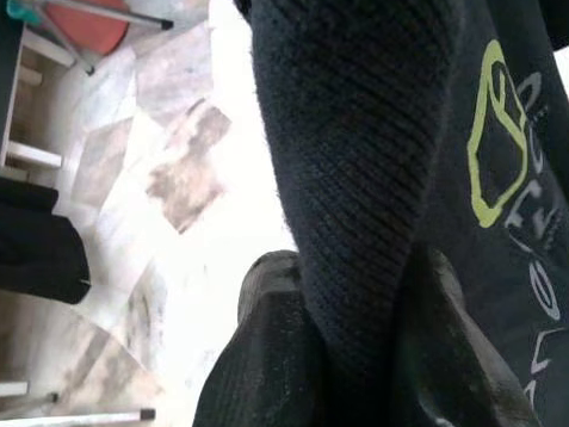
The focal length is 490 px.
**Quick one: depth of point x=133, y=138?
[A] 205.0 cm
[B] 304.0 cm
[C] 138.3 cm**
[C] 138.3 cm

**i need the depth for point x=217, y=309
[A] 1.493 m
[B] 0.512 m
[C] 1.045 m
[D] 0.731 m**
[C] 1.045 m

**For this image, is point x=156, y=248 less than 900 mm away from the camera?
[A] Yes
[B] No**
[B] No

